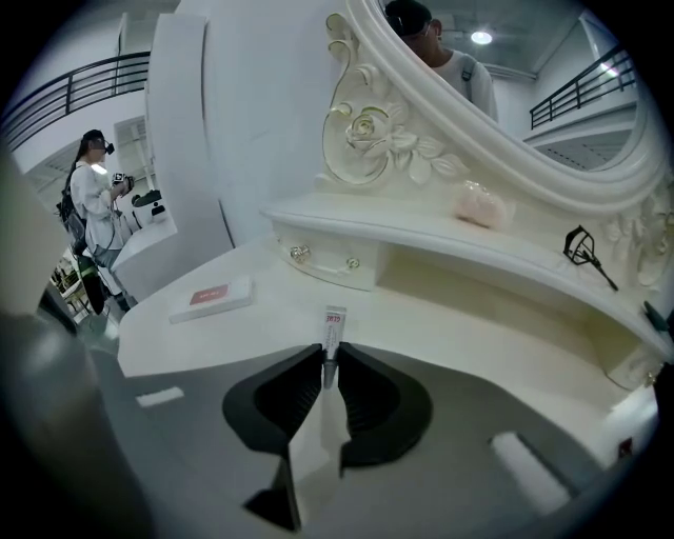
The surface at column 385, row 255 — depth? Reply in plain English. It's 189mm away.
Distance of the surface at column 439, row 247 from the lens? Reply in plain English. The depth is 109mm.
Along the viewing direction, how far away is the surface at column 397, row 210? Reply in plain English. Roughly 170mm from the viewpoint.
